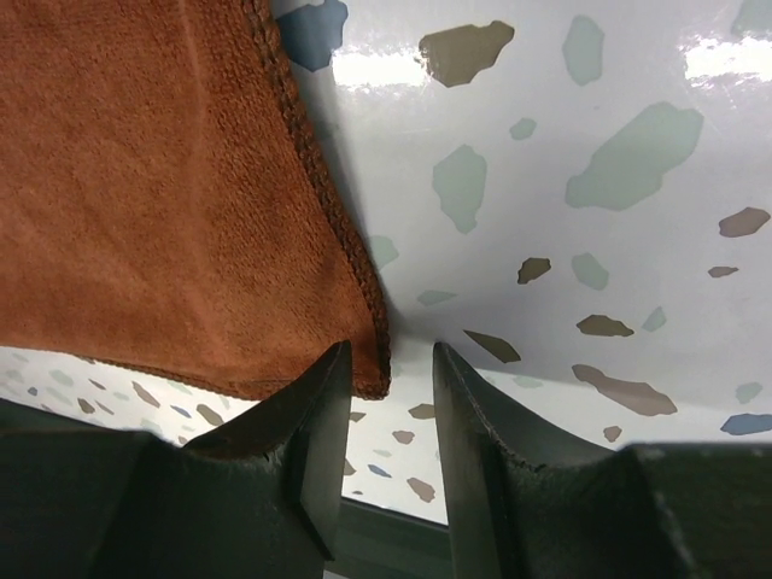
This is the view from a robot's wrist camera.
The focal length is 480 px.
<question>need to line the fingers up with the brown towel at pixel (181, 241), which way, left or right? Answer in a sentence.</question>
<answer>The side of the gripper that the brown towel at pixel (181, 241) is on is the left.</answer>
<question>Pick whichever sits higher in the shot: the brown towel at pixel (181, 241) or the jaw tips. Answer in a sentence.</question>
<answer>The brown towel at pixel (181, 241) is higher in the shot.</answer>
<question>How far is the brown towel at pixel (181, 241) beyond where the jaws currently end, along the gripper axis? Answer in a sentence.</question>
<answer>The approach depth from the fingertips to the brown towel at pixel (181, 241) is about 28 millimetres.</answer>
